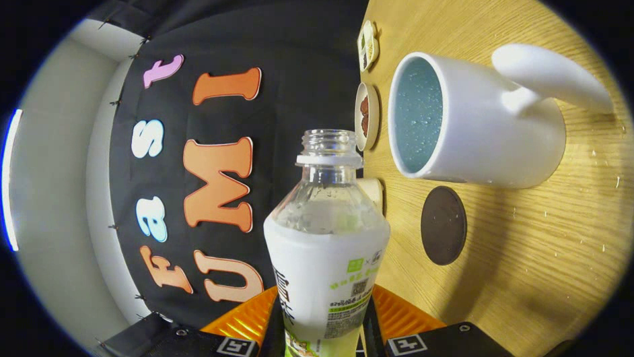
dark round flat coaster pixel:
x=443, y=225
measured depth of the spot at x=316, y=218:
8.6 cm
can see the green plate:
nope
the spot at x=258, y=110 depth beyond the white ceramic cup located at x=479, y=122:
65.4 cm
